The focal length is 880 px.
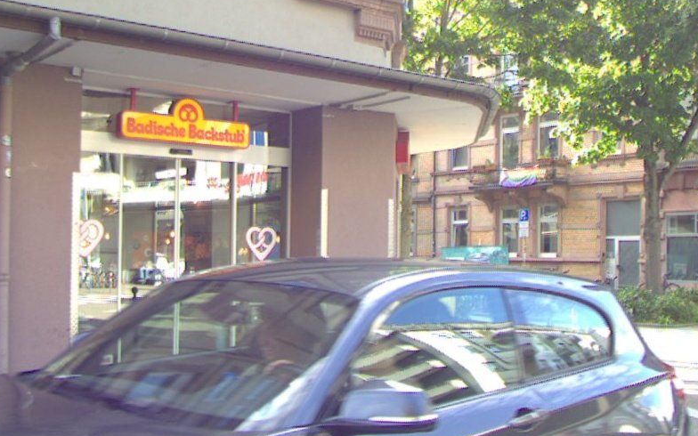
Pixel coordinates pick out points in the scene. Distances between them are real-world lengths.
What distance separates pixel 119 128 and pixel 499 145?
100ft

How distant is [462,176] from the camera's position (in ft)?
127

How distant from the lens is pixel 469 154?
38539 mm

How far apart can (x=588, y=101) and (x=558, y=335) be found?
2375cm

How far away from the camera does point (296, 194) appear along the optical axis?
32.7 ft

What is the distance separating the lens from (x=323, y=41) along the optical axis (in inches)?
391

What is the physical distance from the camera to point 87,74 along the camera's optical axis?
331 inches

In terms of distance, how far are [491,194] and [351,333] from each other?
34.0 meters

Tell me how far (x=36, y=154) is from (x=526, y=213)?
3016 centimetres

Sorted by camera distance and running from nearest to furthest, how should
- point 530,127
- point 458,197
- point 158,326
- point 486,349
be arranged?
point 158,326 < point 486,349 < point 530,127 < point 458,197

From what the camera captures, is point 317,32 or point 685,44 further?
point 685,44

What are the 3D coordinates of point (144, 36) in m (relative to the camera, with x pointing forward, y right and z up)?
(7.24, -1.73, 1.47)

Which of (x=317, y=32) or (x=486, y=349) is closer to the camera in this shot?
(x=486, y=349)

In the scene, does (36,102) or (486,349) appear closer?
(486,349)

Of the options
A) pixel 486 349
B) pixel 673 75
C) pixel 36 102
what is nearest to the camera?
pixel 486 349

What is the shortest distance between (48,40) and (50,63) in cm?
77

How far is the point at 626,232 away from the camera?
33.0 m

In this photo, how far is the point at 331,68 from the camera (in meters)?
8.58

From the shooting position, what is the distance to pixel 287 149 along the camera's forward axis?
400 inches

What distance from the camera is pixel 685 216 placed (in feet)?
110

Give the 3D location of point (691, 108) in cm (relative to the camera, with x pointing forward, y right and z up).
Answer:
(2584, 939, 292)

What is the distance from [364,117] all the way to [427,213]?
30.3 metres

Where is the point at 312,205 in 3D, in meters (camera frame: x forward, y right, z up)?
(9.83, -0.43, 0.14)
